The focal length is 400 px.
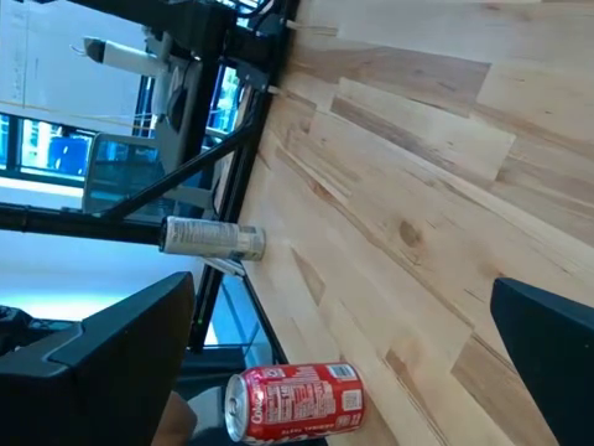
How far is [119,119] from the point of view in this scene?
279.8 centimetres

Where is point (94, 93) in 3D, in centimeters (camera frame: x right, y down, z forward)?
(-132.3, -84.8, 265.8)

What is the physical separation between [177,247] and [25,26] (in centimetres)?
256.0

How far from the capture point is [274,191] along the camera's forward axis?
0.661 m

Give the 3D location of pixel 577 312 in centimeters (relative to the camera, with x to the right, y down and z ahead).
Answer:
(5.9, 1.9, 8.1)

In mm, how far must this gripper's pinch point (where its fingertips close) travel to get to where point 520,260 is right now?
205

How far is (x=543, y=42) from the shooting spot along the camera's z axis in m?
0.265

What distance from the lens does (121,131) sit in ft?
9.383

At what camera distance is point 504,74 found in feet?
0.953

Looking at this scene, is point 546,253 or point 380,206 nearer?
point 546,253

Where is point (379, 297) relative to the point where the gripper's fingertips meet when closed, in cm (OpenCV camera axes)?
(6.6, 5.4, 28.0)

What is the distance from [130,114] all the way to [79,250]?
47.35 inches

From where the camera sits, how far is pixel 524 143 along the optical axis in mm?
269

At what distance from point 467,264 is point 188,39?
1.753 ft

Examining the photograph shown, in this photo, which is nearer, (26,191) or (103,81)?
(103,81)

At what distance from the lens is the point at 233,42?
65.4 centimetres

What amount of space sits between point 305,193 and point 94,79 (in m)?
2.599

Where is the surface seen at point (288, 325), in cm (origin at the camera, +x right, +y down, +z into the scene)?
(-1.1, 14.1, 55.3)

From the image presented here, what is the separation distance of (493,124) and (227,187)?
24.24 inches

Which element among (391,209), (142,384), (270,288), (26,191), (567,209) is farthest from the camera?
(26,191)

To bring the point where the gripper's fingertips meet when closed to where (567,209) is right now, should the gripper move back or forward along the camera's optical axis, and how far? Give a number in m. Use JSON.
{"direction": "forward", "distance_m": 0.130}

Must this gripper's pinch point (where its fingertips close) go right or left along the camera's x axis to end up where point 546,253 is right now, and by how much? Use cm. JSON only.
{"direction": "right", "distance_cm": 14.4}

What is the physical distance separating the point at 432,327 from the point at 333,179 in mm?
231

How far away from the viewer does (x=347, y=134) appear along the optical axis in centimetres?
47.7

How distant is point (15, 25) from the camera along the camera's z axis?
7.821 ft

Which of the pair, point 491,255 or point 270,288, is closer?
point 491,255

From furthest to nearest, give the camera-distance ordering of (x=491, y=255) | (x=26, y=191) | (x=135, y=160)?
(x=26, y=191)
(x=135, y=160)
(x=491, y=255)
